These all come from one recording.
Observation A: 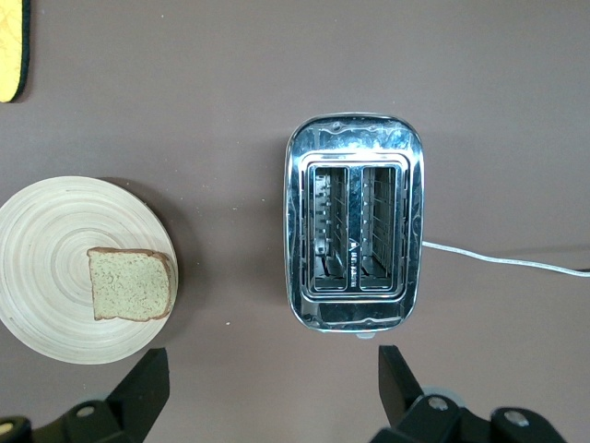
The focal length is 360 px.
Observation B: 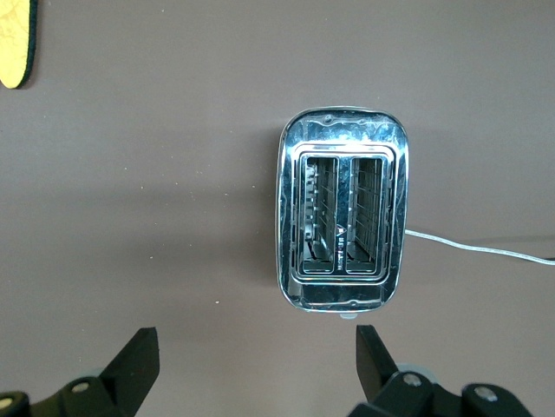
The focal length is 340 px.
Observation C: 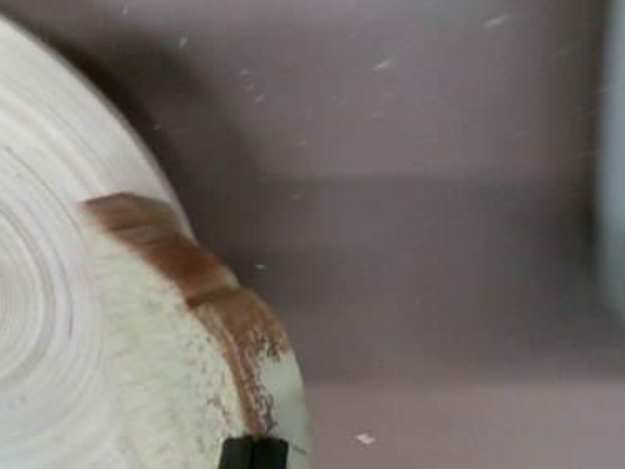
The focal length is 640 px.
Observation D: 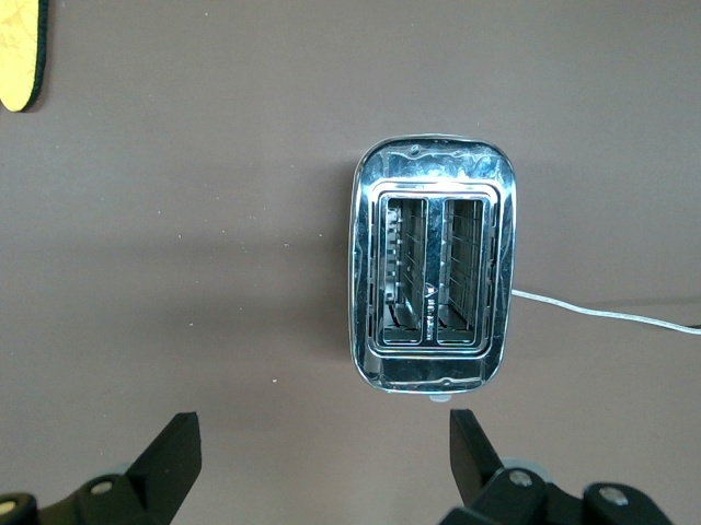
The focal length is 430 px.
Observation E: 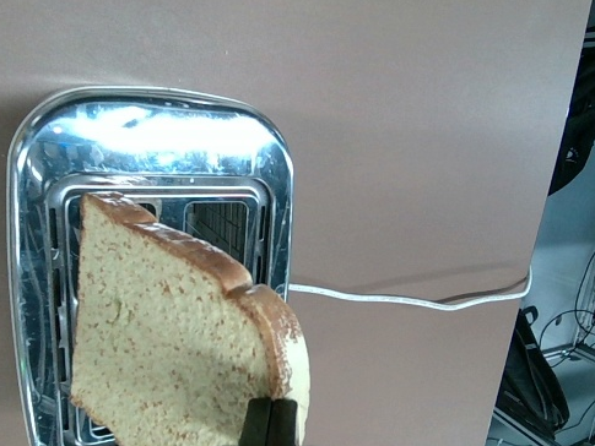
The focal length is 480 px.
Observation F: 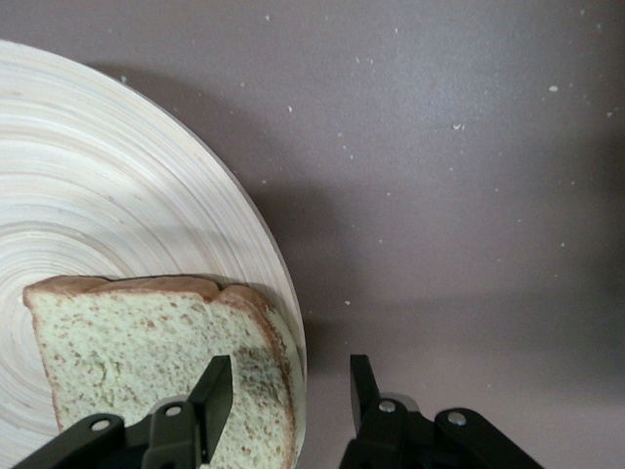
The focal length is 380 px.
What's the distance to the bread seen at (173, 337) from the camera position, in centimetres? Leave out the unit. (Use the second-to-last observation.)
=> 18.5
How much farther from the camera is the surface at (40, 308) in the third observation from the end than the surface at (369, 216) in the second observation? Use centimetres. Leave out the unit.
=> 13.2
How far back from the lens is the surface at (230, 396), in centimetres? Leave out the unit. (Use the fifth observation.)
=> 16.5
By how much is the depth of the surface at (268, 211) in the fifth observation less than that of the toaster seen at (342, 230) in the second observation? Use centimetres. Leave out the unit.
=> 11.6
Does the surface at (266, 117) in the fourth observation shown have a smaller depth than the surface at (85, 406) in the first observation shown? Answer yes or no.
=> no
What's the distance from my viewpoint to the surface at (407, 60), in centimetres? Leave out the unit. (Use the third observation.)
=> 26.7
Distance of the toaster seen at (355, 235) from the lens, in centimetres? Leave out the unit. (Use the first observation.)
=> 39.9
